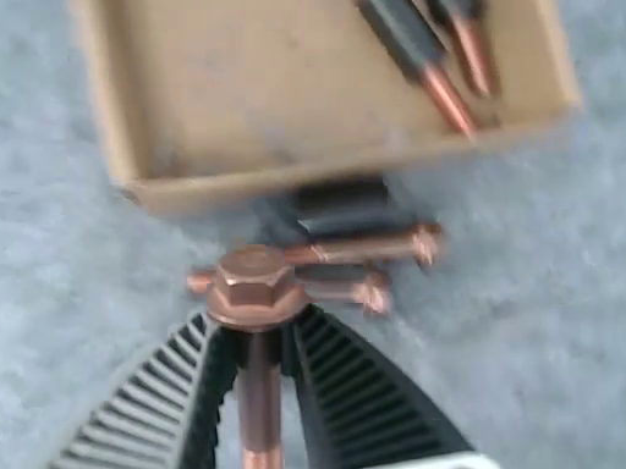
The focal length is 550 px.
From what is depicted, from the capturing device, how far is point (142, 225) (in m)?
0.200

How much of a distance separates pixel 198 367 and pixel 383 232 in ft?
0.359

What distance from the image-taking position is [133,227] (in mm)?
200

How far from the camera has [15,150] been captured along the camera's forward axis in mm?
203

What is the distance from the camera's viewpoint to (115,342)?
195mm

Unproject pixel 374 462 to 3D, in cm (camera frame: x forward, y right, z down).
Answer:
(8.4, 0.9, 3.5)

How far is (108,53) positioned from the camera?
0.591 ft

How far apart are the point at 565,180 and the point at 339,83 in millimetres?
91

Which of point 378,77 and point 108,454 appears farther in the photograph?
point 378,77

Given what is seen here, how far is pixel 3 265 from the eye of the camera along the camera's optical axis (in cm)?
19.8

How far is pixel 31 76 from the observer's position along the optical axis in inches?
8.13

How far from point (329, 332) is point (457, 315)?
97mm

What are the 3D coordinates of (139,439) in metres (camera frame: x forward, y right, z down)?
(0.086, -0.027, 0.032)

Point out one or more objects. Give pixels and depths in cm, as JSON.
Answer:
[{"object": "copper bolt", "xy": [253, 379], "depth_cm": 12.2}, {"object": "cardboard box", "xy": [245, 61], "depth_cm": 21.4}]

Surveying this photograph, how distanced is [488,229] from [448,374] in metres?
0.055

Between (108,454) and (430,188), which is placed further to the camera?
(430,188)

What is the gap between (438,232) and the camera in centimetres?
20.0
